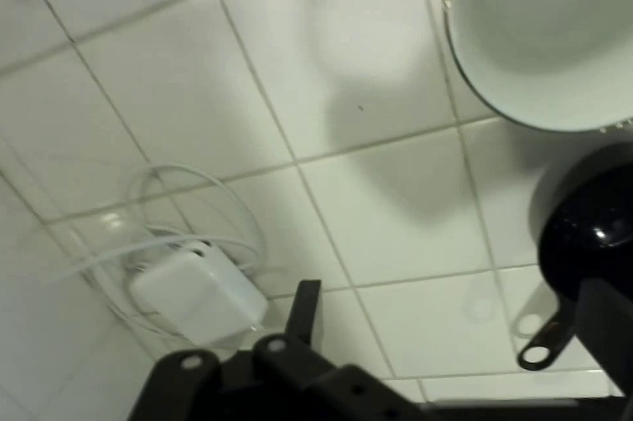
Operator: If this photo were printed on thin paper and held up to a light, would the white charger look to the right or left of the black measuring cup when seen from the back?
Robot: Right.
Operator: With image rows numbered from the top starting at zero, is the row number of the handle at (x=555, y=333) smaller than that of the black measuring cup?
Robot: No.
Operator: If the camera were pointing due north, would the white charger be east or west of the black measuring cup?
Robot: West.
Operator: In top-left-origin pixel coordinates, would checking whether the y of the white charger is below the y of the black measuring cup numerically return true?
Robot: No.
